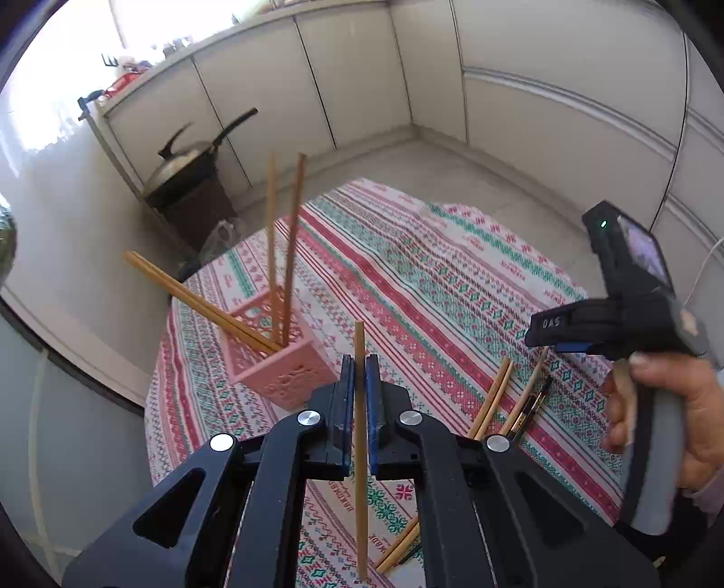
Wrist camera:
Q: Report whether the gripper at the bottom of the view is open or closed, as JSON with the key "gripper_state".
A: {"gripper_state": "closed"}
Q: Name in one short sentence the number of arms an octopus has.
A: An octopus has eight arms.
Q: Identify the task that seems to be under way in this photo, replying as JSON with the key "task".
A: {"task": "picking up chopsticks and putting them in the pink basket"}
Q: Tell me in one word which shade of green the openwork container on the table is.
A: Pink
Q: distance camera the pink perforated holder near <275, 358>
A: around 19.9 centimeters
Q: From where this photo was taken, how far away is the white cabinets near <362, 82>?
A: around 91.9 centimeters
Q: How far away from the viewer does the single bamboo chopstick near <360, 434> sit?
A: around 12.1 centimeters
